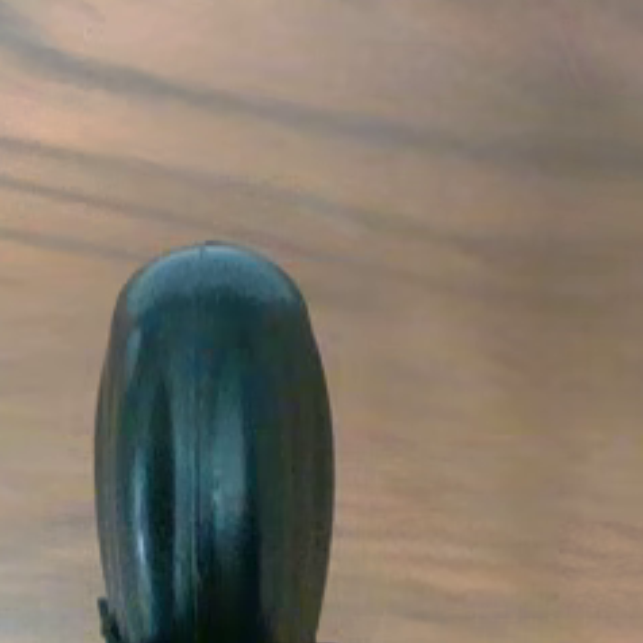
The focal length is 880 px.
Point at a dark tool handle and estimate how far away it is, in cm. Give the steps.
Location: (217, 425)
Endpoints: (104, 564), (325, 564)
Size in the image = 325 - 104 = 221 px
Actual size ≈ 2.1 cm
Distance = focal length * actual size / size in the image = 880 * 2.1 / 221 = 8.4 cm
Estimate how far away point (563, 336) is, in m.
0.262
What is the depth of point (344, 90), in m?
0.274
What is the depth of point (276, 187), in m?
0.271
